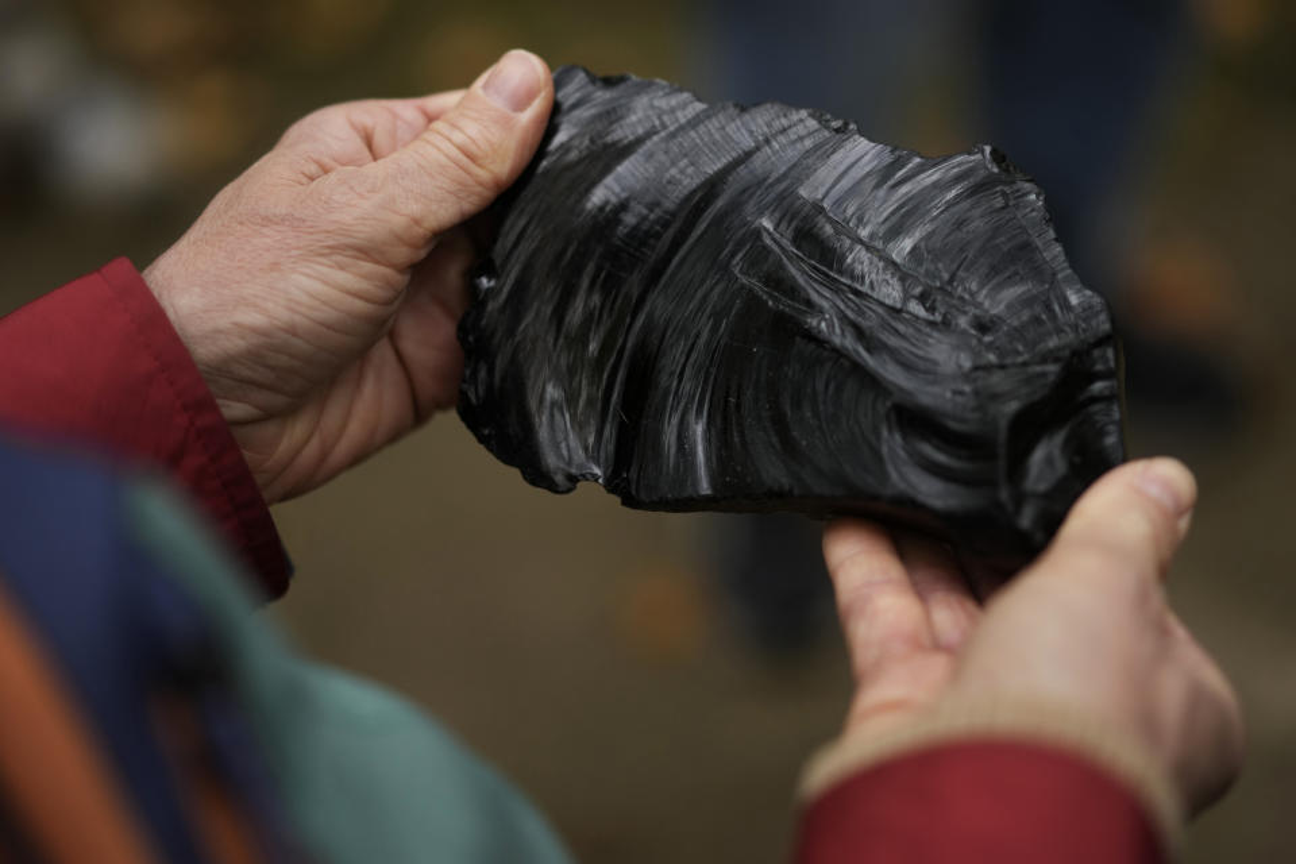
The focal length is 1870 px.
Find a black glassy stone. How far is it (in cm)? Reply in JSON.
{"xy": [789, 321], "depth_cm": 59.9}
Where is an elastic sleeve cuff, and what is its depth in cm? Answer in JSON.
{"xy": [1007, 733], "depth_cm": 46.6}
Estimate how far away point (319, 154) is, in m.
0.687
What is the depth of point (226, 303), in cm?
64.9
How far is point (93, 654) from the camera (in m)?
0.415
